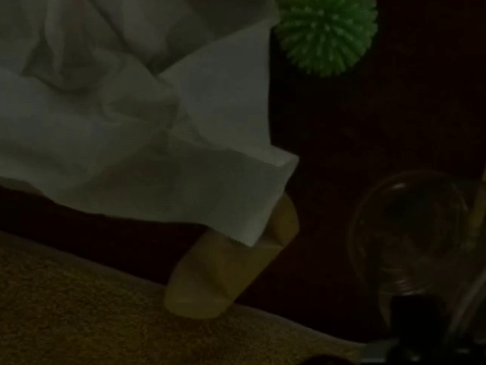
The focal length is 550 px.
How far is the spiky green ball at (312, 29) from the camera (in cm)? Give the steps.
Actual span ≈ 3.6 cm
Opposite edges: (275, 29), (376, 29)
Apparent span = 376 − 275 = 101 px
Distance = focal length × actual span ÷ apparent span = 550 × 3.6 ÷ 101 = 19.6 cm
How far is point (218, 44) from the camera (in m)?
0.188
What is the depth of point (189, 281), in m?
0.243
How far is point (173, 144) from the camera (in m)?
0.217
